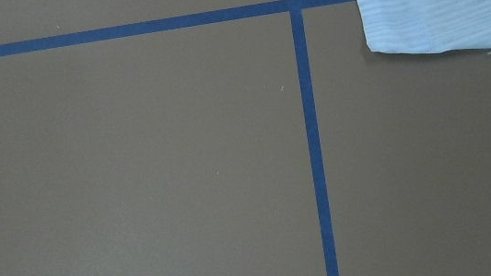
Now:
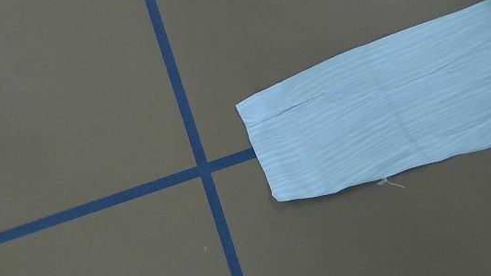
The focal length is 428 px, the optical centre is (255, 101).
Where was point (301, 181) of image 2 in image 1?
[402, 35]
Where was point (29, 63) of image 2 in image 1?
out of view
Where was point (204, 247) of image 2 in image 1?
[281, 88]
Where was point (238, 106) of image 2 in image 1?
out of view
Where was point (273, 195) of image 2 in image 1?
[367, 44]
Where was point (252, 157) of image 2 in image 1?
[351, 0]
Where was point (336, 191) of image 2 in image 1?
[440, 52]
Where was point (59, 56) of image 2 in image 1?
out of view
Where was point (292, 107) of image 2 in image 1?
out of view
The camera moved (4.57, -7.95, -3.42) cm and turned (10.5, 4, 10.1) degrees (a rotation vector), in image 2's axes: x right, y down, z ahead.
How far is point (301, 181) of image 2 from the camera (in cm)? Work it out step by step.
Match in image 1: (402, 35)
Lens distortion: small
With the camera's turn undone = (402, 35) rotated by (-10.5, -4, -10.1) degrees = (361, 93)
Shift in y = 93 - 181 = -88 px
Pixels from centre = 93 - 101 = -8 px
Depth = (focal length * move down - pixels from centre * move ahead) / shift = (428 * (-7.95) - (-8) * (-3.42)) / (-88) = (-3402.6 - 27.36) / (-88) = -3429.96 / (-88) = 39.0 cm
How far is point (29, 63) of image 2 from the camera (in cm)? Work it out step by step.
Match in image 1: out of view, so can't triangulate
Estimated depth ~ 40.5 cm
